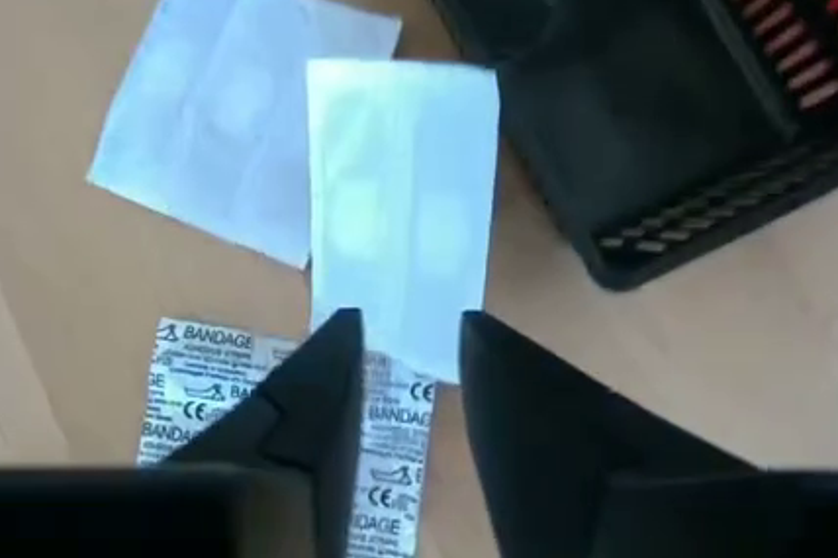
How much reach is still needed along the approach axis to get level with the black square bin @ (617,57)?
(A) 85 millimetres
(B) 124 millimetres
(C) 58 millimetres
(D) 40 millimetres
(B)
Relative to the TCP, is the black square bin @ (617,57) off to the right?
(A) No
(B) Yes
(B)
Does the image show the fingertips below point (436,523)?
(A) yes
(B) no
(B)
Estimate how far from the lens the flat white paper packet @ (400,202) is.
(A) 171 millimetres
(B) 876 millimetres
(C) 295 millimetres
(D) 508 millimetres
(A)
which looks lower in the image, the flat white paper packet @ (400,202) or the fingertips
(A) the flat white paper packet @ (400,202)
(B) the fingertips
(B)
